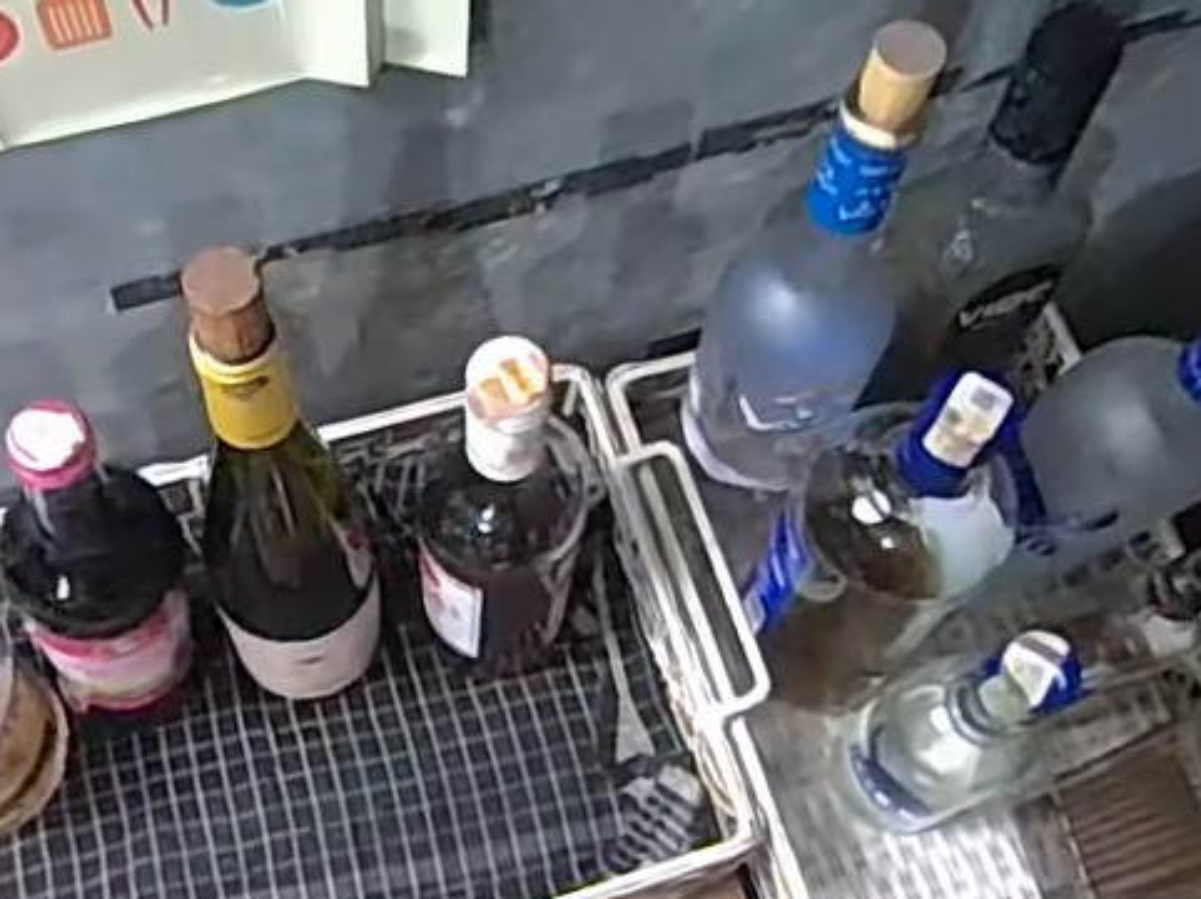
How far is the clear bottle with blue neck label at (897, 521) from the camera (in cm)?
62.1
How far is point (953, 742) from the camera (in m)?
0.574
